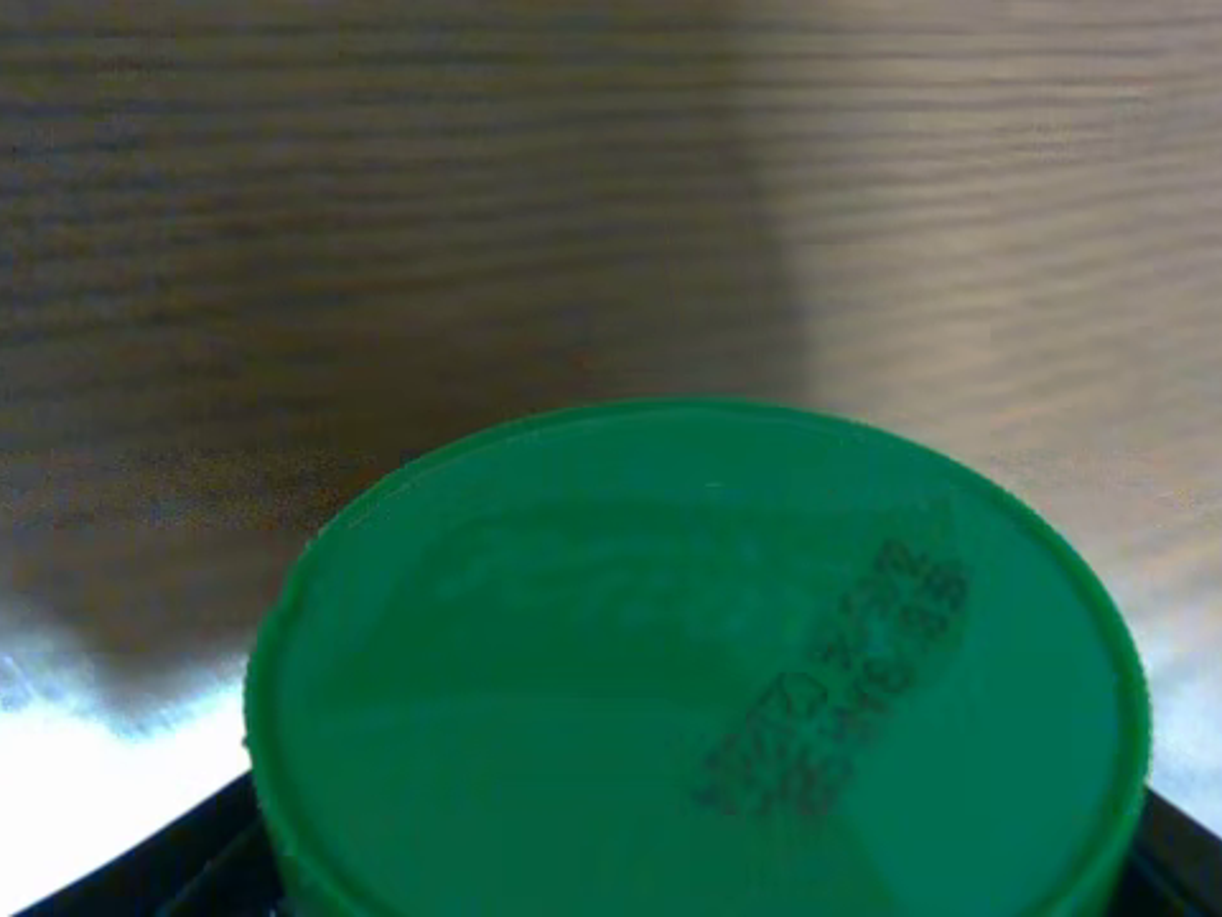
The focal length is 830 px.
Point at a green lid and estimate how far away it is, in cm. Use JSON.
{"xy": [696, 666], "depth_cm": 6.6}
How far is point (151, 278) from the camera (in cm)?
9.1
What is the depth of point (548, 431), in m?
0.080
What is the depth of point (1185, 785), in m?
0.202
